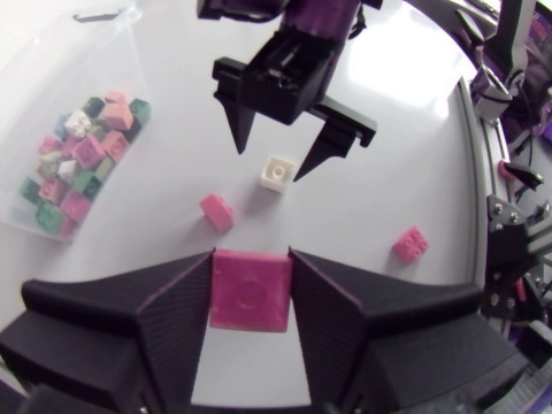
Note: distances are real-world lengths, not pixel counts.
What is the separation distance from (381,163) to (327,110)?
15.4 centimetres

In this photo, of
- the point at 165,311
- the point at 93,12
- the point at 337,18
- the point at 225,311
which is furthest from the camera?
the point at 93,12

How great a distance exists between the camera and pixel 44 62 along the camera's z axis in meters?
0.215

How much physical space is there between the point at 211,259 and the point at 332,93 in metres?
0.354

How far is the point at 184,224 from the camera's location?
0.927 ft

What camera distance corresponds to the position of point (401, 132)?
13.64 inches

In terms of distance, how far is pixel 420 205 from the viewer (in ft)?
1.000

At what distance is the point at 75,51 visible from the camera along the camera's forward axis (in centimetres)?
25.4

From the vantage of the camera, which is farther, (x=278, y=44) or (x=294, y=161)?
(x=294, y=161)

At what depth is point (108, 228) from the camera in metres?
0.274

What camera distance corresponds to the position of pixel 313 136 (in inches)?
13.18

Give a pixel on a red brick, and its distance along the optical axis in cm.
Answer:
(251,290), 9.5 cm

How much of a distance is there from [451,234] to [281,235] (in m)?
0.230

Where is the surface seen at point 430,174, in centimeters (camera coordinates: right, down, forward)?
(22.1, -4.2, 32.3)

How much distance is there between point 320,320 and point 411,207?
0.285 metres

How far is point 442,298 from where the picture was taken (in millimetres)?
44

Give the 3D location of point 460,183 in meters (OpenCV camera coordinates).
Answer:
(0.279, -0.029, 0.321)

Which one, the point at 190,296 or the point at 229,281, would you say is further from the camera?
the point at 229,281
